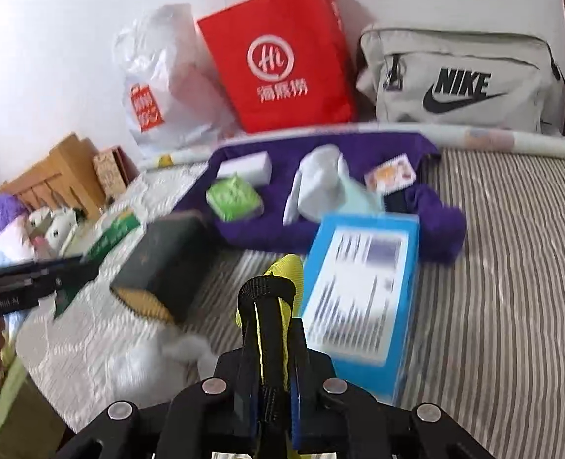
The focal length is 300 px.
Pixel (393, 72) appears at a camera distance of 41.5 centimeters.
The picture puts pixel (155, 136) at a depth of 59.2 centimeters.
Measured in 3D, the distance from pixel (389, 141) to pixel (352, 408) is 40.7 centimeters.
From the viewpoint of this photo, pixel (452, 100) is 37.6 centimeters away.
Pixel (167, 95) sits 51.5 centimeters from the camera.
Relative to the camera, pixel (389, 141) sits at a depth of 40.6 centimeters.
